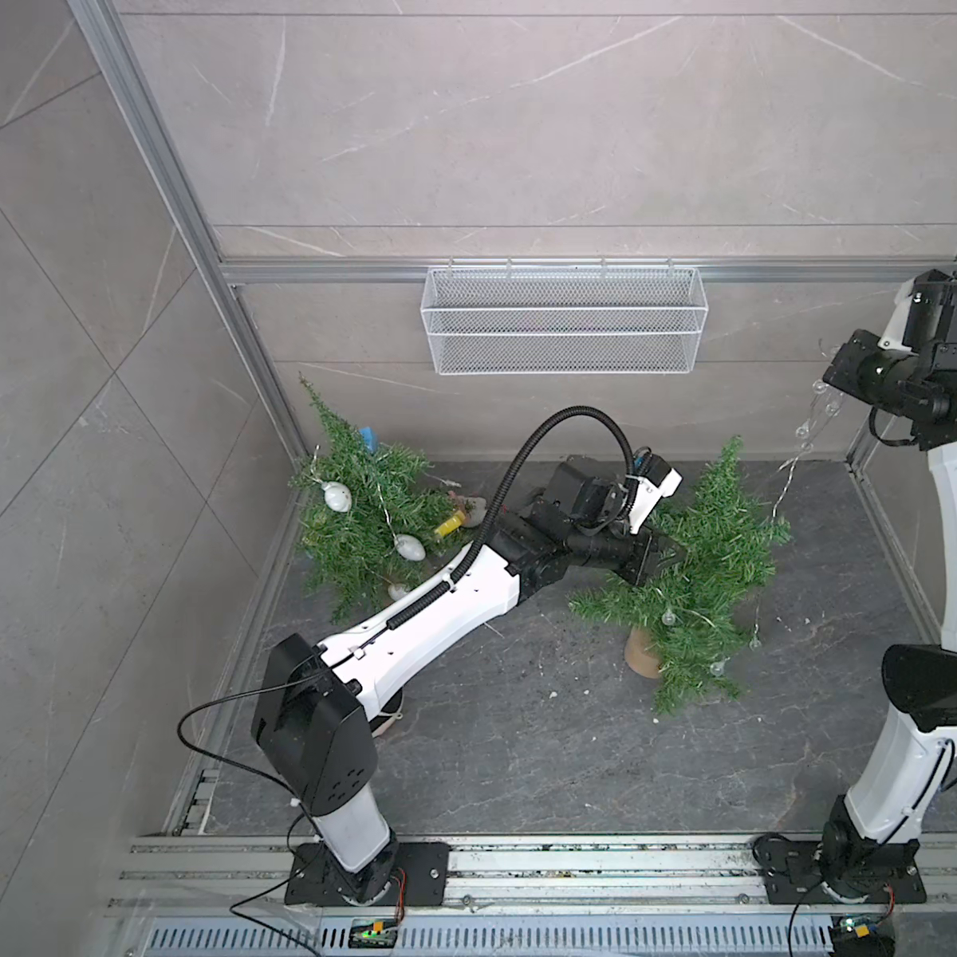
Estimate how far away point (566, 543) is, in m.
0.602
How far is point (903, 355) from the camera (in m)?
0.602
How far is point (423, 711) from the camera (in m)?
0.896
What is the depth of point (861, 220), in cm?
89.6
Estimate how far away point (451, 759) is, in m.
0.849
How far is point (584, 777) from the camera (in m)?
0.832
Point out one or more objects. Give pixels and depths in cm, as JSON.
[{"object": "white wire mesh basket", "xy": [489, 332], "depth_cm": 89.9}]
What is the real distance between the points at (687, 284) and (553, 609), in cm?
58.4
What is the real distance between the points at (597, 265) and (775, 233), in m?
0.281
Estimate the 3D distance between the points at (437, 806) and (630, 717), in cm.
30.5
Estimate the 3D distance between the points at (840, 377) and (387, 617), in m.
0.550
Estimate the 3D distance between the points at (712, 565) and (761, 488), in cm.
50.7
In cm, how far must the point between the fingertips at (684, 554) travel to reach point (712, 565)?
4.1
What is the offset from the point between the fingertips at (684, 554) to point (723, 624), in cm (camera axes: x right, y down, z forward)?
3.8, 8.1, -4.1
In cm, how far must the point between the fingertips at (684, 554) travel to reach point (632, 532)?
10.4
